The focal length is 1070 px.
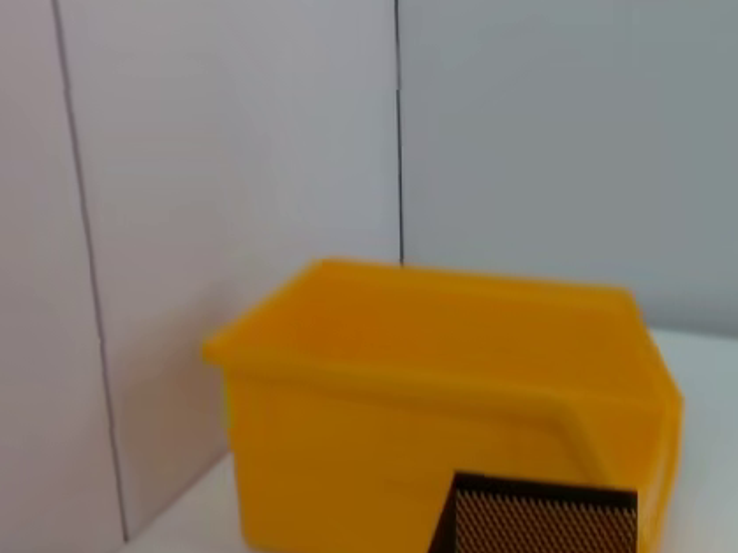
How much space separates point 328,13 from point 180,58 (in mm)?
186

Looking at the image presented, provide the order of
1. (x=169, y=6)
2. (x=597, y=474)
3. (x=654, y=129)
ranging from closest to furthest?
(x=597, y=474)
(x=169, y=6)
(x=654, y=129)

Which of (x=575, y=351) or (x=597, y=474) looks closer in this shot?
(x=597, y=474)

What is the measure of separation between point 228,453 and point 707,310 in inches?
15.86

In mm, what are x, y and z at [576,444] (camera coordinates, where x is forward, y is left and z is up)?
(454, -89, -72)

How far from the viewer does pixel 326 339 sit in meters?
0.625

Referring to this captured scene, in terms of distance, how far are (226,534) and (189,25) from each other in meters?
0.272

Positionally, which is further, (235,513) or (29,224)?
(235,513)

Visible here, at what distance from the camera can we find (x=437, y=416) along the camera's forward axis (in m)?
0.481

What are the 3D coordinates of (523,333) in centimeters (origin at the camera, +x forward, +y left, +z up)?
(58.4, -8.5, -3.1)

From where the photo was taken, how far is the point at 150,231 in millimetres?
565

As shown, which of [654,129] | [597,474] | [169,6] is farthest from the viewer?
[654,129]

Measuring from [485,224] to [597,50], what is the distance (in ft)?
0.549

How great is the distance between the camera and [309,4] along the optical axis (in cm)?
70.3

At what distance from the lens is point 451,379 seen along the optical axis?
0.476m

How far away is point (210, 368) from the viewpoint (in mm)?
635

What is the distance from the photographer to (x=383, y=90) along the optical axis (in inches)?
32.85

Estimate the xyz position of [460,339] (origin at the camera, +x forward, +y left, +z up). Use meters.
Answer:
(0.599, -0.051, -0.035)

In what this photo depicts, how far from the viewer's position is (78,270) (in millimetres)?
515

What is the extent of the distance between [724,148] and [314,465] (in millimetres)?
442

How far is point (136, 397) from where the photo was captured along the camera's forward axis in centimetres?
56.9

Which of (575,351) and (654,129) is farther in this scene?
(654,129)

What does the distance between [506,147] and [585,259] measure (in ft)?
0.366
